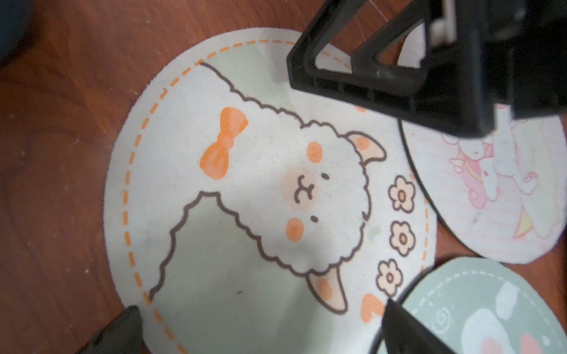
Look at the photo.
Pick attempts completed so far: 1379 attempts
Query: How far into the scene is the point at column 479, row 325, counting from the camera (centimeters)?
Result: 15.7
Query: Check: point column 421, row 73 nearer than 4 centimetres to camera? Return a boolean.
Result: false
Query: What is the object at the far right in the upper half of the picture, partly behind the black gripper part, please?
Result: A round coaster with a unicorn picture
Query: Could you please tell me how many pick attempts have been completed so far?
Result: So far, 1379 pick attempts have been completed.
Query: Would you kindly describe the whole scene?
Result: Several round, flat coasters with cute cartoon animal designs lie on a reddish-brown wooden surface. The largest in view shows a fluffy white alpaca or sheep with an orange bow, next to small flowers. Black parts of the gripper reach into the view from the upper right and along the bottom edge.
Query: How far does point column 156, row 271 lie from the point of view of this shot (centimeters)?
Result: 9.9
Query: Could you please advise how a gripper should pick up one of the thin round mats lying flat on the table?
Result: Slide a fingertip under the edge or push the mat slightly past the table's edge, then pinch it gently by the rim.
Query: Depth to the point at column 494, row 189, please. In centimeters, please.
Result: 18.3
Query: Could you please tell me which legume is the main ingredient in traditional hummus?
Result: Chickpeas
